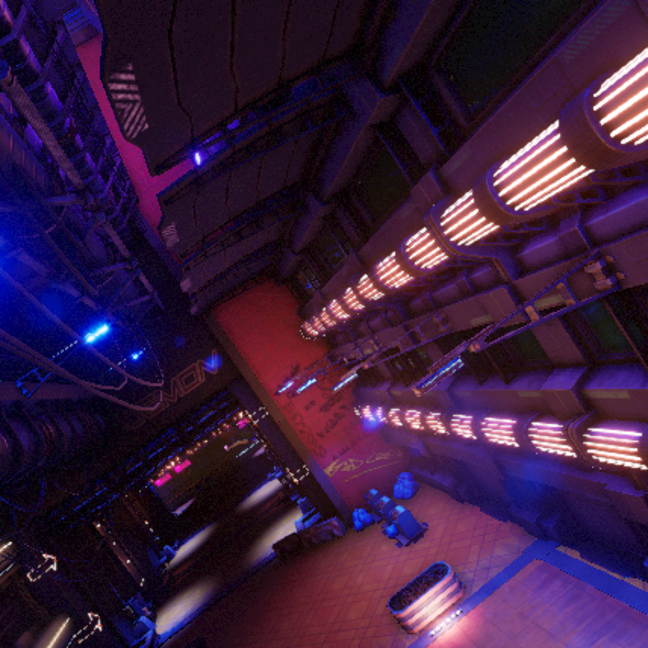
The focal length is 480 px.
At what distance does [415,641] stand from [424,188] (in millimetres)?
12101

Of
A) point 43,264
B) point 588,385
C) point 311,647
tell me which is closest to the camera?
point 588,385

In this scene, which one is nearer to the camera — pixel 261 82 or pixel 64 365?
pixel 261 82

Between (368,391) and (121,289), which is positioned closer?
(121,289)

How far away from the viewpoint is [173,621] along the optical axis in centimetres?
2463

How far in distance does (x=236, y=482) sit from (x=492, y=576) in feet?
132

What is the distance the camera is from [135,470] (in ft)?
89.1

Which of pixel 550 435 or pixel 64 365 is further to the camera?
pixel 64 365

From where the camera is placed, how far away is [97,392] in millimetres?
3317

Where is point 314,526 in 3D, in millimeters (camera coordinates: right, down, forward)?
(-546, 10218, 23199)

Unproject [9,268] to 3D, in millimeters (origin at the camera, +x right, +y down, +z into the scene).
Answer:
(-14246, -2411, 21192)

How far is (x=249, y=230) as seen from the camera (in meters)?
15.4

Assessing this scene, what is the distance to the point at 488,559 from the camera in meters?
14.8

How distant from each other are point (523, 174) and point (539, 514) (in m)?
11.1

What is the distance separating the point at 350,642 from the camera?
14610mm

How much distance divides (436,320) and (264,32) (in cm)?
720

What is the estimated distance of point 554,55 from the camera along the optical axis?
6.31 m

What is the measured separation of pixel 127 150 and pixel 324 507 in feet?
65.9

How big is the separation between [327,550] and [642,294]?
18490 millimetres

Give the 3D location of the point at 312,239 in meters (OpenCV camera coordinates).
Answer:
(-0.50, -2.85, 17.85)

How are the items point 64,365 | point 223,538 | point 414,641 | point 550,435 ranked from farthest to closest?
point 223,538
point 64,365
point 414,641
point 550,435

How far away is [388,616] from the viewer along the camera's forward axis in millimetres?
14800

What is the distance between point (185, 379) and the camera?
78.6ft
